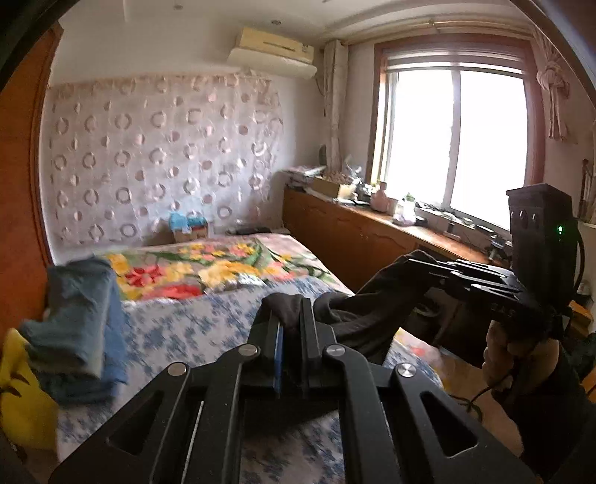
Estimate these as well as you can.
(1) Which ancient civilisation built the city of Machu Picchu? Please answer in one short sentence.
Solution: Machu Picchu was built by the Inca civilisation.
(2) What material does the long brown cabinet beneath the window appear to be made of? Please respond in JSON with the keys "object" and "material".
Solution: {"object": "long brown cabinet", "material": "wood"}
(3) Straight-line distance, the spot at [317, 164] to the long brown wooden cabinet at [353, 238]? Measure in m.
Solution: approximately 1.07 m
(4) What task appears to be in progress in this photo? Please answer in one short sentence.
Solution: A dark piece of fabric, possibly a garment, is being handled with grippers above the bed, perhaps to fold it.
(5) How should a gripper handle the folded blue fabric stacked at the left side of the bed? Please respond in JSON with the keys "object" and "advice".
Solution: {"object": "folded blue fabric", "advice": "Support the stack from beneath and lift it slowly, keeping it level so that the folds do not come undone."}
